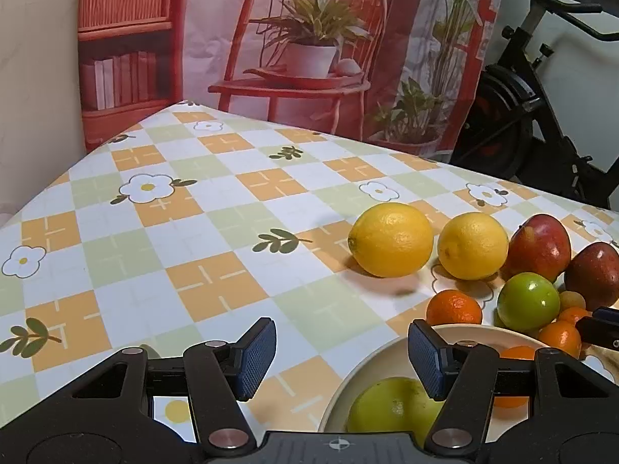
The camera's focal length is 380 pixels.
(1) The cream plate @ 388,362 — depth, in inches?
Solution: The camera is 7.8 inches from the cream plate @ 388,362.
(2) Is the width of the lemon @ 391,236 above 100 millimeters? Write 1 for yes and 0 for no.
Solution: 0
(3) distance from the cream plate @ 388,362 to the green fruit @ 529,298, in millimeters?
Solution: Somewhere around 120 millimeters.
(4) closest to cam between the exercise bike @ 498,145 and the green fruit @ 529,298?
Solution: It's the green fruit.
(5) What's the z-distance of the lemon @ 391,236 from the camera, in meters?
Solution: It's about 0.261 meters away.
